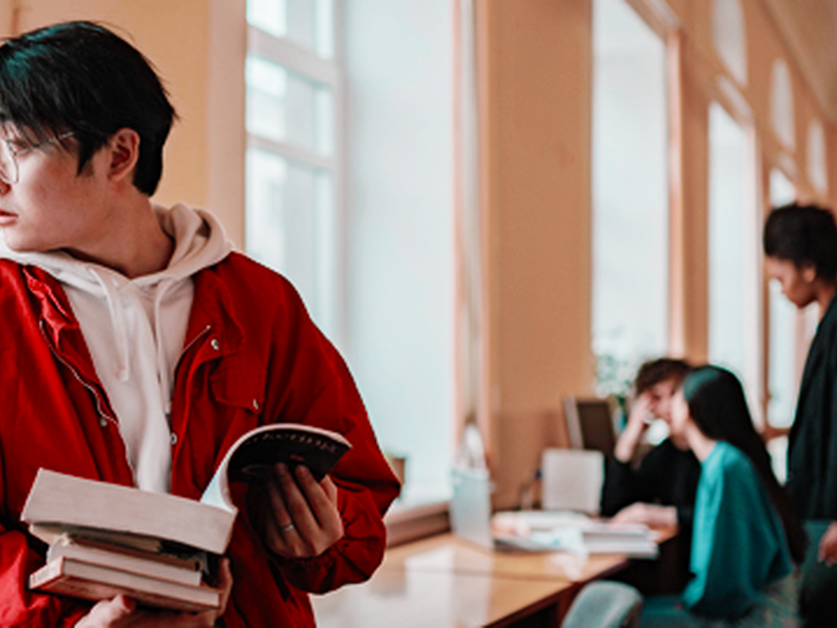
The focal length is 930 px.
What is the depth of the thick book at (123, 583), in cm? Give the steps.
Opposite edges: (34, 571), (219, 605)
Actual size ≈ 18.0 cm
Size in the image = √((219 - 34)² + (605 - 571)²) = 188 px
Depth = focal length · actual size / size in the image = 930 · 18.0 / 188 = 89.0 cm
